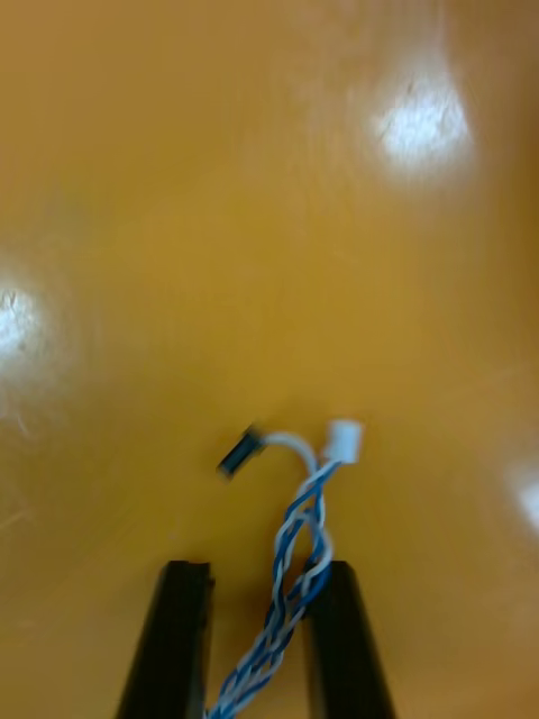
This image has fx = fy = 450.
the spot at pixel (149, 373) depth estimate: 0.10 m.
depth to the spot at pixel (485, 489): 0.10 m.
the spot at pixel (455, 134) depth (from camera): 0.09 m.
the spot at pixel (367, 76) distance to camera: 0.08 m.
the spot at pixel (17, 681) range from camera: 0.11 m.
